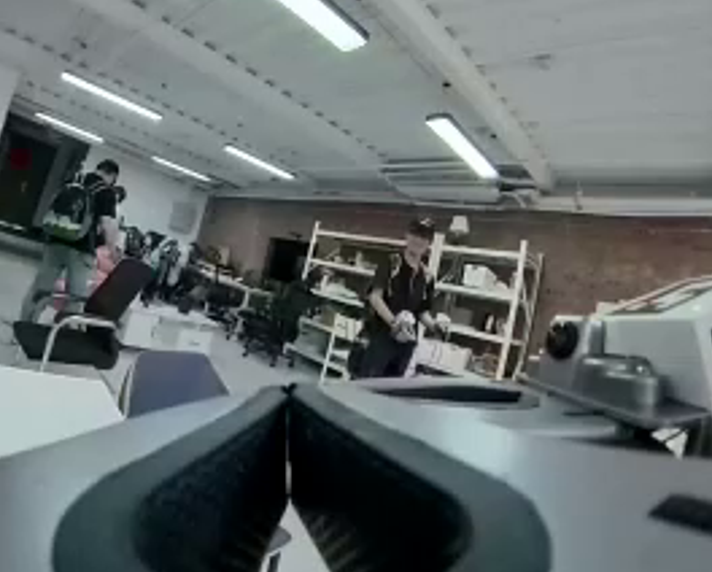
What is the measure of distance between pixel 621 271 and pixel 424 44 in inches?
120.07

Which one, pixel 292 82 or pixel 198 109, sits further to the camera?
pixel 198 109

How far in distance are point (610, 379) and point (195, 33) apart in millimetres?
3629

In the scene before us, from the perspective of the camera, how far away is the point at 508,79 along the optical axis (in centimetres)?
270.8

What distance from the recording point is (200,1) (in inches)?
90.12

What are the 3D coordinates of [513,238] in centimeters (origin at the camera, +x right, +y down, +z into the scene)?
(178.4, -48.2, 455.8)

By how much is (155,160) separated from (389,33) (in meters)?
3.67

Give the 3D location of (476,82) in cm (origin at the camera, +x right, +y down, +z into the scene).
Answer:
(91.5, -141.6, 267.5)

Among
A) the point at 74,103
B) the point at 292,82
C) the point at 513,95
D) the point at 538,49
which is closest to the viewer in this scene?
the point at 538,49

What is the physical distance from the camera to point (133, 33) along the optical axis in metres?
2.78

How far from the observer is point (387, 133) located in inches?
163.49

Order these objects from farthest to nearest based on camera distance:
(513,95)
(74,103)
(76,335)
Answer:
1. (74,103)
2. (513,95)
3. (76,335)

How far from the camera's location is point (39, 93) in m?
3.93

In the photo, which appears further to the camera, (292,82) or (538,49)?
(292,82)

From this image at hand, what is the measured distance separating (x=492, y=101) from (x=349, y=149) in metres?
1.97

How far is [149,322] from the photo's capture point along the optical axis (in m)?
3.61

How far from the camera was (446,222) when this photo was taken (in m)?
4.87

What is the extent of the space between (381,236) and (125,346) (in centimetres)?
325.1

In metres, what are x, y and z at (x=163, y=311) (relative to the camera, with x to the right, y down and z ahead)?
(-1.863, 0.313, 3.735)

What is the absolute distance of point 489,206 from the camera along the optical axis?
4.76 meters

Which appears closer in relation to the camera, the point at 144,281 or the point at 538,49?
the point at 144,281

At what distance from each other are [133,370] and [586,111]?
345.6 cm

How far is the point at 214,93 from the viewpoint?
382.1 cm
